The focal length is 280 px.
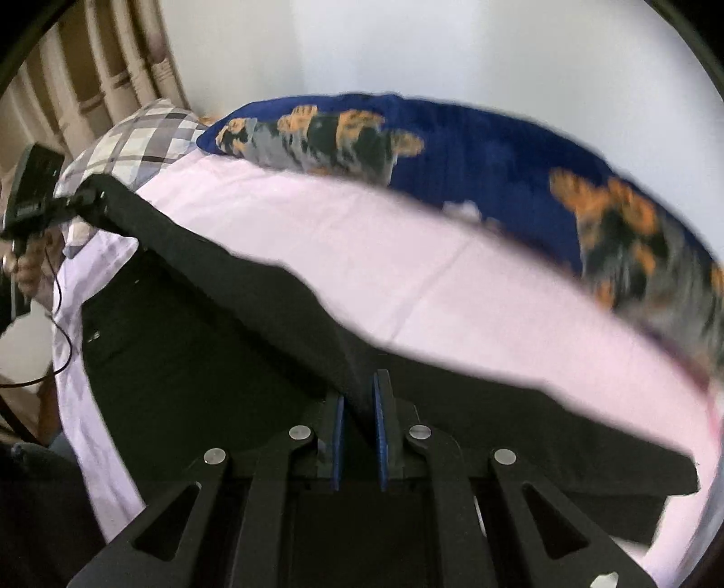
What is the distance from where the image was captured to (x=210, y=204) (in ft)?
1.195

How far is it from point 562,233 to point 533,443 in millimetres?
188

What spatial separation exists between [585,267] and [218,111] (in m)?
0.979

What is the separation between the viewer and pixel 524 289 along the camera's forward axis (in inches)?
9.75

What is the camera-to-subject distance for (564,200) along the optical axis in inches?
7.37

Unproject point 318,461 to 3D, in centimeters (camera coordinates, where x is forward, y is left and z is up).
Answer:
(6.8, 1.2, -4.3)

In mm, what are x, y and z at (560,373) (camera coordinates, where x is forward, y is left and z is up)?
(199, -182, -62)

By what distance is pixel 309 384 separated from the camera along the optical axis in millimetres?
177

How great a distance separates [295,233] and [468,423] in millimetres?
263

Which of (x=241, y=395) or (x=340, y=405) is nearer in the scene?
(x=340, y=405)

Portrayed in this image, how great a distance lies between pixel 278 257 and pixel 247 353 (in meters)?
0.132

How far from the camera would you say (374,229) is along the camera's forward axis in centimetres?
30.2

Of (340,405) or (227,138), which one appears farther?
(227,138)

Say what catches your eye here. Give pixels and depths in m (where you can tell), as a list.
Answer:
- black pants [203,326]: 0.208 m
- plaid pillow [140,136]
- sheet [407,272]: 0.268 m

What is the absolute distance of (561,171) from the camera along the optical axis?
0.183m

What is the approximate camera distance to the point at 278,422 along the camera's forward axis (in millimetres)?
165

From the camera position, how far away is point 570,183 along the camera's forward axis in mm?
180
